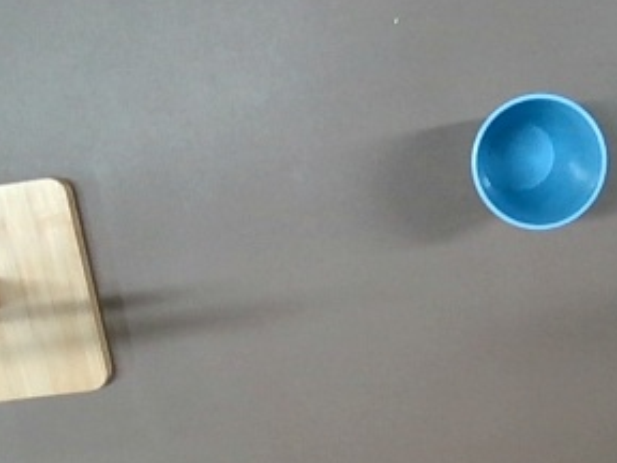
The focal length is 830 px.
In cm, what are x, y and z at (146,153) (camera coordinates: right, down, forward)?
(-11.4, -5.4, 62.1)

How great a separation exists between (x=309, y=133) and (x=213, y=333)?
0.165m

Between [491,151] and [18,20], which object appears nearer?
[491,151]

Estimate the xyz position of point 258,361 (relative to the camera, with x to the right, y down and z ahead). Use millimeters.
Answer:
(-37, 99, 629)

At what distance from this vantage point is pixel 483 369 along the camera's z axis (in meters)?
0.607

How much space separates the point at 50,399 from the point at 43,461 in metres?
0.053

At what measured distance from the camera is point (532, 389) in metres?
0.604

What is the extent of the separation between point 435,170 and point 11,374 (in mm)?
354

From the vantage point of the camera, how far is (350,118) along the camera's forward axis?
0.598m

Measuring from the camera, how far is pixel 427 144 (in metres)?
0.593

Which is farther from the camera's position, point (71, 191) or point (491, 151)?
point (71, 191)

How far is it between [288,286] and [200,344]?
8.1 centimetres

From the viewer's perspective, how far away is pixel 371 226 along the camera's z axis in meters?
0.605

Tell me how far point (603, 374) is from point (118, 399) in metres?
0.370

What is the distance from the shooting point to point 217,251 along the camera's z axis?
2.044 feet

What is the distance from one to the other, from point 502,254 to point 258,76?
0.214 meters

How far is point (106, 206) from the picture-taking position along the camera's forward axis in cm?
63.0

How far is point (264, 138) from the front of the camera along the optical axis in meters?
0.608

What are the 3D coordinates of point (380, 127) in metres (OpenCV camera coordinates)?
(0.052, -0.072, 0.596)

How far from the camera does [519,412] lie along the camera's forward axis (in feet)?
1.992
